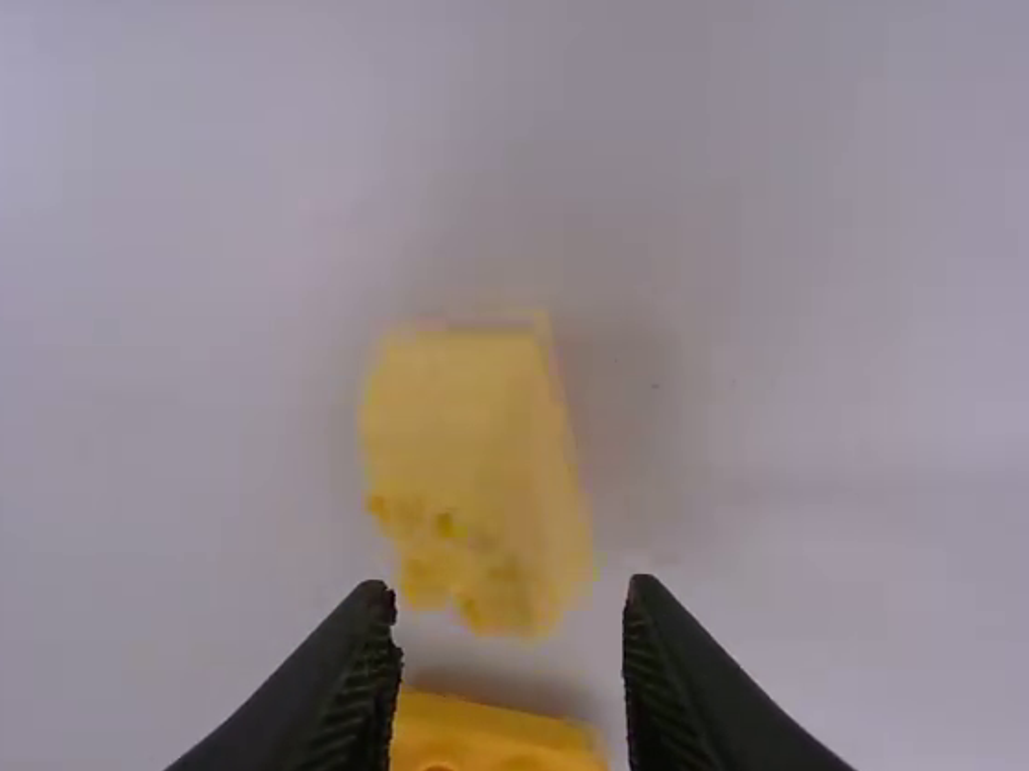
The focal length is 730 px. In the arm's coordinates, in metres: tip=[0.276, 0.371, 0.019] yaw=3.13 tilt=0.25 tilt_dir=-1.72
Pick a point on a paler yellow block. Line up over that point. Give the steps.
Paler yellow block: pixel (477, 501)
Spot straight below the gripper: (506, 530)
Offset right in the image: about -0.005 m
Offset up in the image: about 0.005 m
Image right, in the arm's axes = (cos(yaw), sin(yaw)) = (cos(3.13), sin(3.13)) = (-1.000, 0.012)
Image up, in the arm's axes = (-sin(yaw), cos(yaw)) = (-0.012, -1.000)
Move = offset right * image right + offset up * image up = -0.005 * (-1.000, 0.012) + 0.005 * (-0.012, -1.000) = (0.005, -0.005) m
Goal = tip + move = (0.276, 0.371) + (0.005, -0.005) = (0.281, 0.366) m
Length of the move = sqrt(0.005^2 + (-0.005)^2) = 0.007 m
Lined up already (within 0.02 m)? 0.007 < 0.02, so yes
